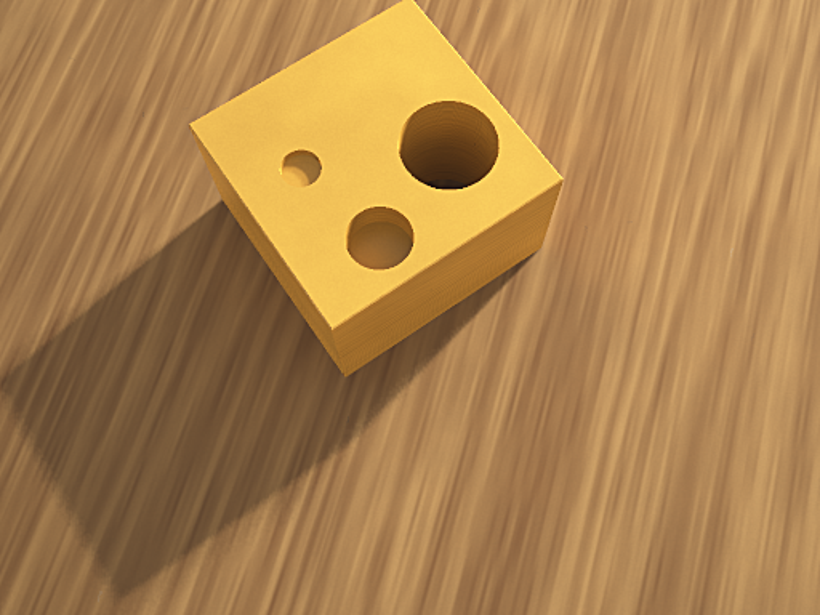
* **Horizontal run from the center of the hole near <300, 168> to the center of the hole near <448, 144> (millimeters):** 52
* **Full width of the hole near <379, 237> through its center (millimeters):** 23
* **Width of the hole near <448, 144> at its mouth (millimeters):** 35
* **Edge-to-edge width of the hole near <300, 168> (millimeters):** 14
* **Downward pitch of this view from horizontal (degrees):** 71
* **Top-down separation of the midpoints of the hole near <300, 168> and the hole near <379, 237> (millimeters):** 38
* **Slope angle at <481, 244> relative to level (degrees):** 90
